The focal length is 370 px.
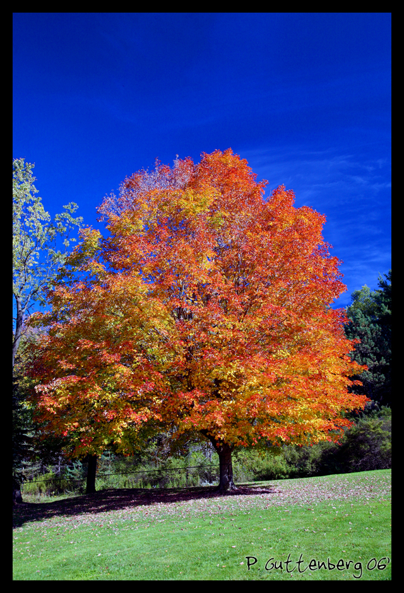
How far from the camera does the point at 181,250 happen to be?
12250mm

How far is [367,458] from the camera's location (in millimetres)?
21906

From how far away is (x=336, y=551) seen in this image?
20.3 feet

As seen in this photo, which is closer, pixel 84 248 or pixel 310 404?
pixel 310 404

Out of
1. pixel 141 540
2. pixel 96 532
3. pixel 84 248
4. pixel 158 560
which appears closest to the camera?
pixel 158 560

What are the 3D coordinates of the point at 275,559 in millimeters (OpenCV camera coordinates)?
(1219, 4367, 6109)

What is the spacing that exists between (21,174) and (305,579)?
1591cm

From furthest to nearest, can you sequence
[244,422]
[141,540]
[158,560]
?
[244,422], [141,540], [158,560]

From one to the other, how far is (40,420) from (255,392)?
7006mm

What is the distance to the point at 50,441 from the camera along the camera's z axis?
19.7m

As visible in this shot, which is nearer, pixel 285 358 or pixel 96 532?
pixel 96 532

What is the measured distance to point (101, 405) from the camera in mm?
11656

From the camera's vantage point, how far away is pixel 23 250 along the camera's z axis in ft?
49.5

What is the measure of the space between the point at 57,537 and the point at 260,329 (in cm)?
830

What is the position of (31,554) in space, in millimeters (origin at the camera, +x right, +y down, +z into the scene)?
(-3692, 5609, 8000)

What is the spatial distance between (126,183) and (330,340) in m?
12.4

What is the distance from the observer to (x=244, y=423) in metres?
11.5

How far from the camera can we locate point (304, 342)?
528 inches

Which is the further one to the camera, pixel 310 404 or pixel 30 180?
pixel 30 180

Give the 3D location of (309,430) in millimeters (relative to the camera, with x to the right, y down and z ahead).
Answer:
(3371, 4201, 11547)

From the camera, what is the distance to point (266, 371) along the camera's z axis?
1120 centimetres

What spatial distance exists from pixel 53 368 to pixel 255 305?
24.7 ft

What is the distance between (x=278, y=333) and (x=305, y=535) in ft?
22.6
